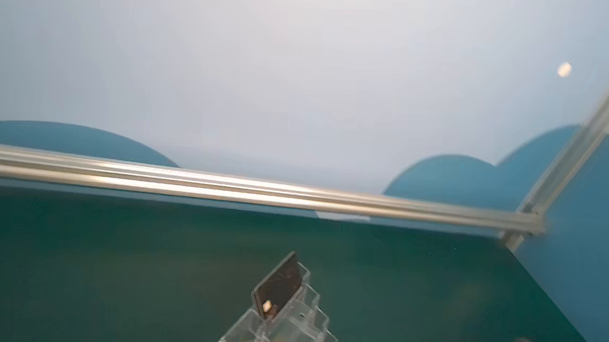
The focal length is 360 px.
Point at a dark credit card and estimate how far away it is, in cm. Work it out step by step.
Pixel: (281, 283)
Opposite edges: (256, 310), (299, 268)
Apparent span = sqrt((299 - 256)^2 + (310 - 268)^2) = 60 px
True span ≈ 7.3 cm
Depth = focal length * true span / apparent span = 360 * 7.3 / 60 = 43.8 cm
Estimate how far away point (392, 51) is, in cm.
57.8
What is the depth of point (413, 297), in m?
0.606
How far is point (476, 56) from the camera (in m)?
0.617
